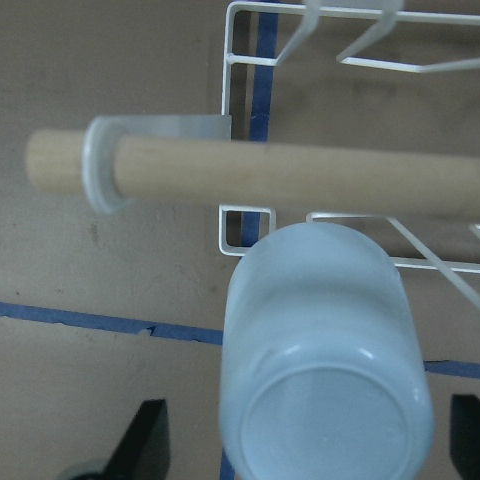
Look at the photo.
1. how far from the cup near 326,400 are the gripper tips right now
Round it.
0.05 m
